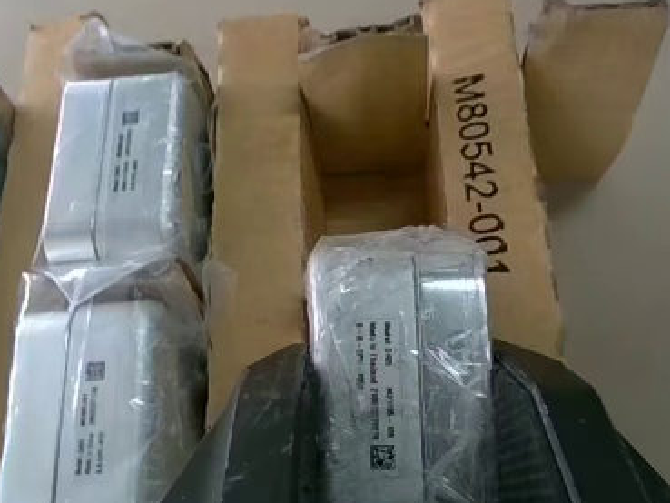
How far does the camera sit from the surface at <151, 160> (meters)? The surface at <151, 160> sits about 0.125 m away.
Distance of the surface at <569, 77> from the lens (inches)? It's 5.7 in away.
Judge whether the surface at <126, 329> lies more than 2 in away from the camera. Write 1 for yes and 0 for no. 1
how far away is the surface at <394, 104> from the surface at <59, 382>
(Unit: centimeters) They're about 8.6 cm apart.
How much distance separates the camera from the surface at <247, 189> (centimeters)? Roughly 13.8 cm from the viewpoint.
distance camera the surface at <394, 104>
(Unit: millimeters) Approximately 151 mm.
